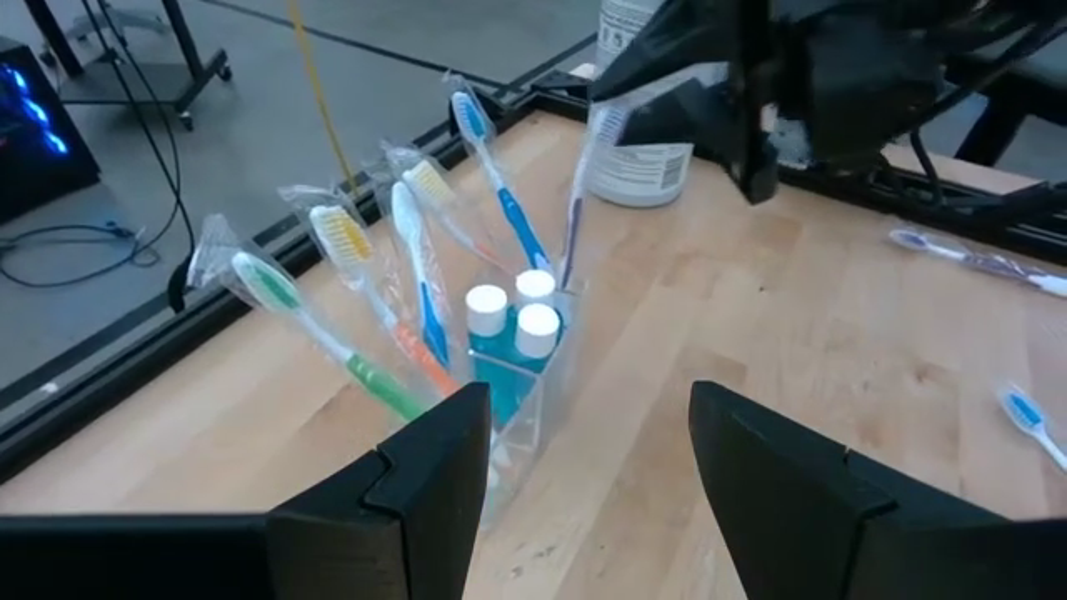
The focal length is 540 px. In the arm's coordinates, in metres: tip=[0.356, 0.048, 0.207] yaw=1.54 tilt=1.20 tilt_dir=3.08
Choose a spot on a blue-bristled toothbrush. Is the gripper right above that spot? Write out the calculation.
Blue-bristled toothbrush: at (1021, 407)
Going straight down, the gripper lands: below the picture
Gap right in the picture ≈ 0.334 m
Gap up in the picture ≈ 0.160 m
Picture right, in the arm's axes = (cos(yaw), sin(yaw)) = (cos(1.54), sin(1.54)) = (0.031, 1.000)
Picture up, in the arm's axes = (-sin(yaw), cos(yaw)) = (-1.000, 0.031)
Move = gap right · picture right + gap up · picture up = 0.334 · (0.031, 1.000) + 0.160 · (-1.000, 0.031) = (-0.150, 0.339) m
New position = tip + move = (0.356, 0.048) + (-0.150, 0.339) = (0.206, 0.387) m
Distance to move = √((-0.150)² + 0.339²) = 0.371 m
Lined up (within 0.02 m)? 0.371 ≥ 0.02, so no
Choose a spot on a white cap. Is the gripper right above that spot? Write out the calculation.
White cap: at (487, 299)
Going straight down, the gripper lands: below the picture
Gap right in the picture ≈ -0.031 m
Gap up in the picture ≈ 0.149 m
Picture right, in the arm's axes = (cos(yaw), sin(yaw)) = (cos(1.54), sin(1.54)) = (0.031, 1.000)
Picture up, in the arm's axes = (-sin(yaw), cos(yaw)) = (-1.000, 0.031)
Move = gap right · picture right + gap up · picture up = -0.031 · (0.031, 1.000) + 0.149 · (-1.000, 0.031) = (-0.150, -0.026) m
New position = tip + move = (0.356, 0.048) + (-0.150, -0.026) = (0.206, 0.022) m
Distance to move = √((-0.150)² + (-0.026)²) = 0.152 m
Lined up (within 0.02 m)? 0.152 ≥ 0.02, so no
